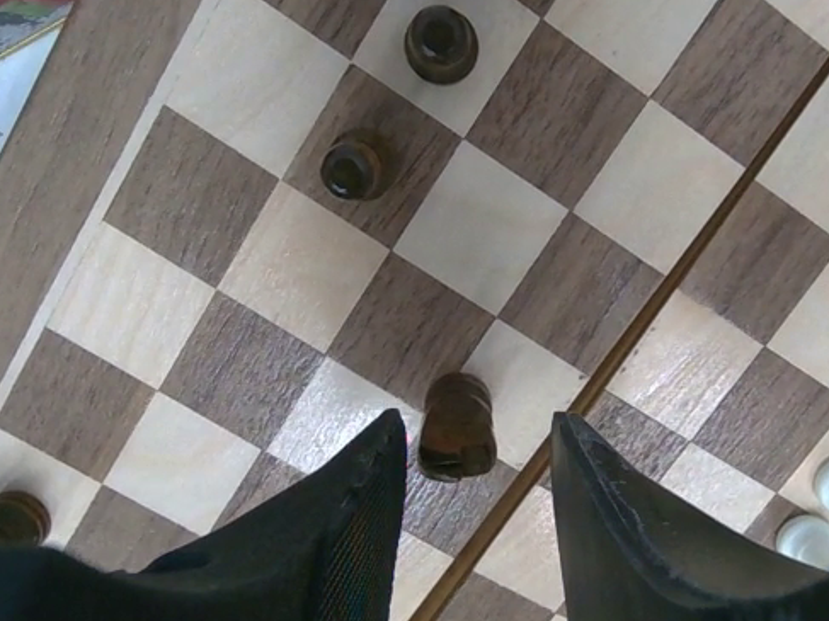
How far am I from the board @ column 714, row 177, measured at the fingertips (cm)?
Roughly 8.1 centimeters.

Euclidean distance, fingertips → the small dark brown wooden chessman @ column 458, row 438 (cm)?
Roughly 0.8 centimeters.

